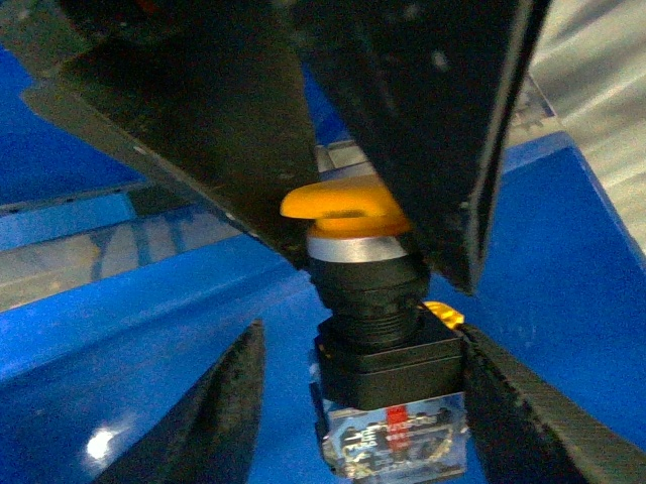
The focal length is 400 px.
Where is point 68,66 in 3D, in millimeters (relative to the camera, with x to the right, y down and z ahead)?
(-46, -33, 72)

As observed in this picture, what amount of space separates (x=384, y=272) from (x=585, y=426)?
43 mm

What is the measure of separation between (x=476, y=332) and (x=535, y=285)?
41.4cm

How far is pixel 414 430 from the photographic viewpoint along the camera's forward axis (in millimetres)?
99

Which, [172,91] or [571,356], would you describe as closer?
[172,91]

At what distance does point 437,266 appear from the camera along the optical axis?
0.082m

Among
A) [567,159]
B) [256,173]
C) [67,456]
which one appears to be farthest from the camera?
[567,159]

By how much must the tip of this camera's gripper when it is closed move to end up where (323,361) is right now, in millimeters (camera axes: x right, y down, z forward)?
(-8, 6, -2)

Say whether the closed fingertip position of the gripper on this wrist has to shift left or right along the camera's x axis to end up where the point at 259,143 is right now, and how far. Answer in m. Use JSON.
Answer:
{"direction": "left", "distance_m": 0.024}

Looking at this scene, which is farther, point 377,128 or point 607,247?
point 607,247

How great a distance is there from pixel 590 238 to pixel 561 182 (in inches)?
2.53

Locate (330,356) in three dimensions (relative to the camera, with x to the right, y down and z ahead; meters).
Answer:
(0.002, 0.027, 0.098)

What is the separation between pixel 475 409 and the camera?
0.286 ft

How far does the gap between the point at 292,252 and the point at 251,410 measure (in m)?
0.042

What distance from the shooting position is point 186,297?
0.493 ft

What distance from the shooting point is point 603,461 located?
59 mm

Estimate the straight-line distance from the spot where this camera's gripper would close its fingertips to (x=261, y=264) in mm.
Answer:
80

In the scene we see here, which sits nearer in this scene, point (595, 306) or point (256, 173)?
point (256, 173)

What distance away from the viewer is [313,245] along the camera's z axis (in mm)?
90

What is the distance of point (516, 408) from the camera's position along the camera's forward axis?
73 mm

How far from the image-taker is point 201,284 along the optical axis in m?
0.155

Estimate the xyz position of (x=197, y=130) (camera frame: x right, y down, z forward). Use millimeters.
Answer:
(-28, -26, 90)

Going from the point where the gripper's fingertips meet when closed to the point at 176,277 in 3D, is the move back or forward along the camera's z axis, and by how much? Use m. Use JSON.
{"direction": "forward", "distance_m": 0.051}

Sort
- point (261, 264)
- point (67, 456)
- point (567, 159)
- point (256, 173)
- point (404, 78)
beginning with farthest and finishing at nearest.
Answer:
point (567, 159), point (67, 456), point (261, 264), point (256, 173), point (404, 78)

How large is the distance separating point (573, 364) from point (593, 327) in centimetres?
5.2

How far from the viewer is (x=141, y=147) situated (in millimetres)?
83
